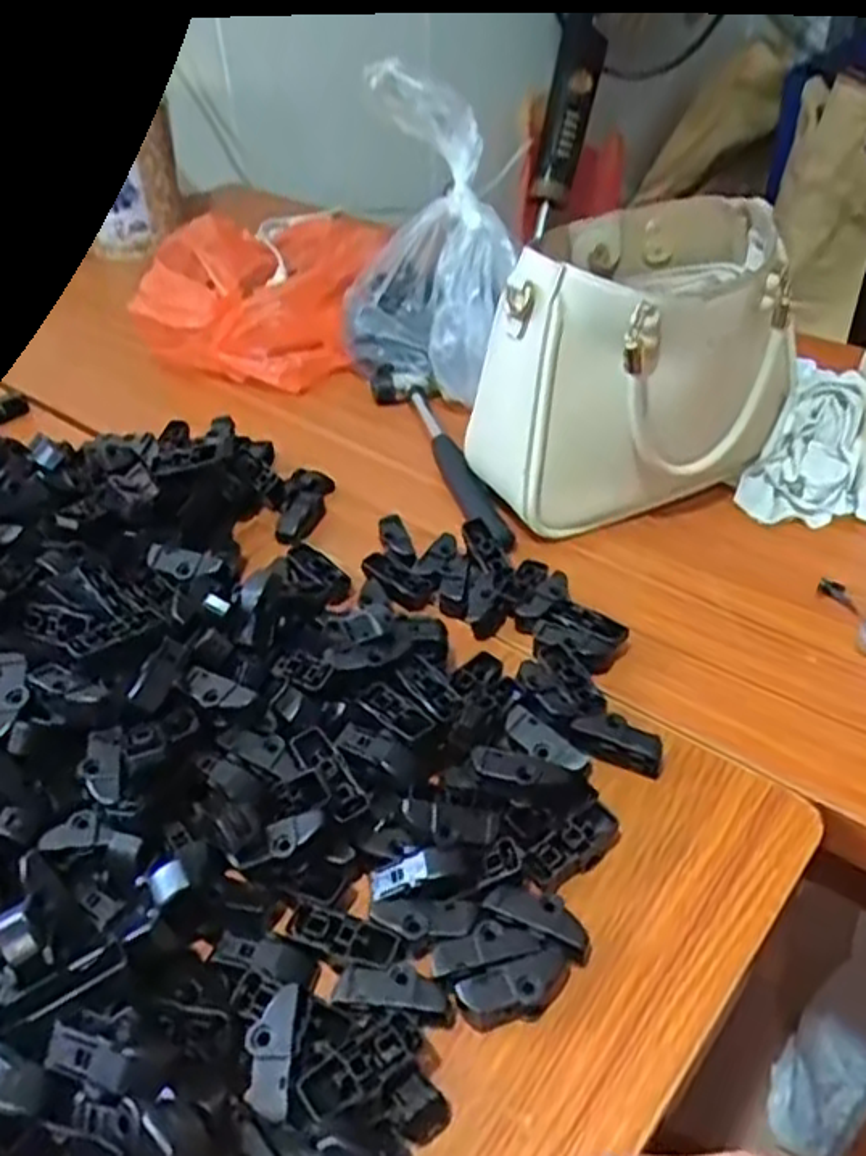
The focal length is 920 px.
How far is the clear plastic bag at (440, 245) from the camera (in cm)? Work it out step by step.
Opposite edges: (445, 81), (420, 378)
Actual size ≈ 23.8 cm
Size in the image = √((445 − 420)² + (378 − 81)²) = 298 px
Depth = focal length × actual size / size in the image = 920 × 23.8 / 298 = 73.5 cm
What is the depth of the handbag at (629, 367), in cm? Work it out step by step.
Opposite edges: (621, 209), (621, 522)
Actual size ≈ 21.1 cm
Size in the image = 522 − 209 = 313 px
Depth = focal length × actual size / size in the image = 920 × 21.1 / 313 = 62.0 cm
